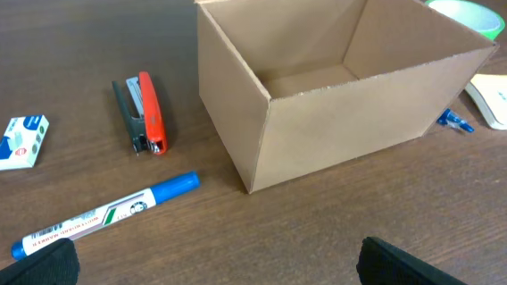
[request] If the robot grabbed the small white-and-blue packet located at x=20, y=142 when it meant to grab the blue-capped marker located at x=104, y=214, did it err to the right or left?
[reply] Left
[request] Swinging the camera to the left, is the blue-capped marker located at x=104, y=214 lost from view earlier or later than the middle of the current shot?
[reply] Later
[request] Would it be wrong to say the red-and-black stapler located at x=144, y=113 is in the right half of the picture?
[reply] Yes
[request] From the camera's view, does the small white-and-blue packet located at x=20, y=142 add to the count of things on the gripper's right side?
[reply] No
[request] Swiping the red-and-black stapler located at x=144, y=113 away from the gripper: right or left, from the camera's view?
[reply] Left
